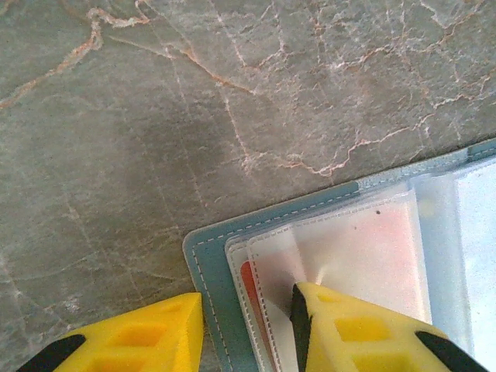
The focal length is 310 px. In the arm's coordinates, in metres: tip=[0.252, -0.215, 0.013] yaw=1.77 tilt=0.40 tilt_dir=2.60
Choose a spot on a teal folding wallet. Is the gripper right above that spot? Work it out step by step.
Teal folding wallet: at (204, 246)
Where the gripper would land: (246, 296)
Error right in the picture ≈ -0.012 m
Error up in the picture ≈ 0.017 m
Picture right, in the arm's axes = (cos(yaw), sin(yaw)) = (cos(1.77), sin(1.77)) = (-0.198, 0.980)
Picture up, in the arm's axes = (-sin(yaw), cos(yaw)) = (-0.980, -0.198)
Move = error right × picture right + error up × picture up = -0.012 × (-0.198, 0.980) + 0.017 × (-0.980, -0.198) = (-0.014, -0.015) m
New position = tip + move = (0.252, -0.215) + (-0.014, -0.015) = (0.238, -0.230) m
Distance to move = √((-0.014)² + (-0.015)²) = 0.021 m
Lined up (within 0.02 m)? 0.021 ≥ 0.02, so no
